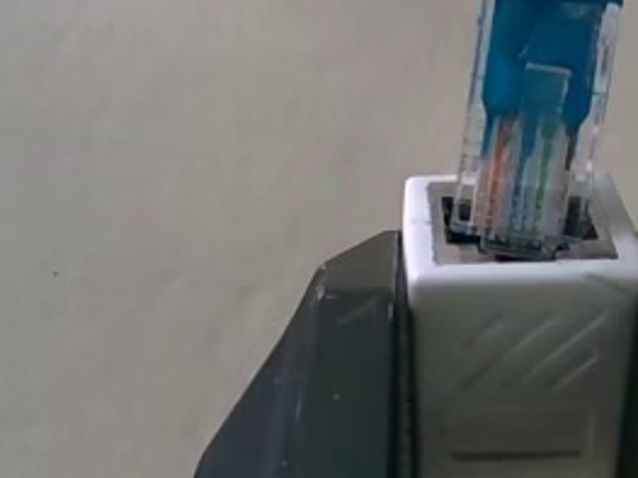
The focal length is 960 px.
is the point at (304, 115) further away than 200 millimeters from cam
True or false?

false

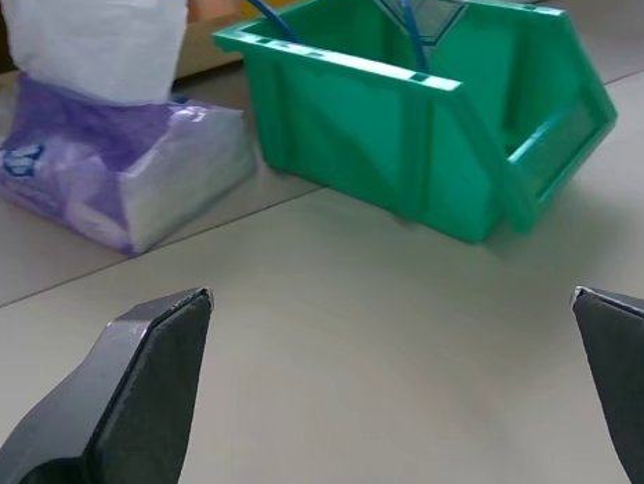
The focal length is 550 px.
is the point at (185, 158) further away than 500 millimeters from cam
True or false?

false

